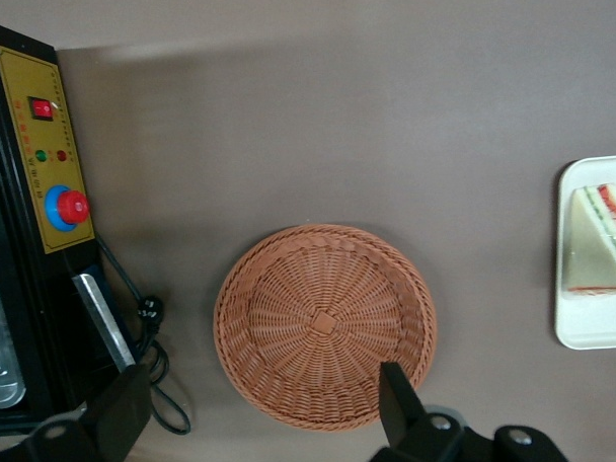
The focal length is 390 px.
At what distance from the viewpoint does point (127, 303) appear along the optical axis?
586mm

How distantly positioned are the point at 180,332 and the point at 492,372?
1.528ft

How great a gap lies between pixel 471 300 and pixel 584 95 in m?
0.299

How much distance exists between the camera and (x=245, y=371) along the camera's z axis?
55.2cm

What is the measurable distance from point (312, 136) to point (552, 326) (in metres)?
0.430

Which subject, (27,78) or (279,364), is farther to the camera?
(279,364)

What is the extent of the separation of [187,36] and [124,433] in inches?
20.20

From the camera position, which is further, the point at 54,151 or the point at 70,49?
the point at 70,49

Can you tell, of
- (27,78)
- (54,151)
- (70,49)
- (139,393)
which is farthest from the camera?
(70,49)

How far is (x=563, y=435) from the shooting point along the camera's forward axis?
1.880 feet

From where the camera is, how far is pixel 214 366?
0.597m

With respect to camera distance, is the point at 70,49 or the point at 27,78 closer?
the point at 27,78

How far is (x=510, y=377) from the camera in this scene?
22.20 inches

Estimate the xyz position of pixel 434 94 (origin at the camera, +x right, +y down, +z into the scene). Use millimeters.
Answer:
(162, -175, 502)

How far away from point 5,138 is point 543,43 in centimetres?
62.5

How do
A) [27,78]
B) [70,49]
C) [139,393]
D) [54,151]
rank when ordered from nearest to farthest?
[139,393] → [27,78] → [54,151] → [70,49]

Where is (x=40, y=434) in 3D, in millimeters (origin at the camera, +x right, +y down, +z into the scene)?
(-67, 51, 99)

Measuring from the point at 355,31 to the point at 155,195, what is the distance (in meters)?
0.344

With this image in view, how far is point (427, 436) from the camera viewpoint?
98mm

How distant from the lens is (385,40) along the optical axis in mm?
495

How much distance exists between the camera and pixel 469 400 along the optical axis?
1.889 feet

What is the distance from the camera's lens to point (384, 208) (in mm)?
533

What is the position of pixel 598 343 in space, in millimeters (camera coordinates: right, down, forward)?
(410, 159, 540)
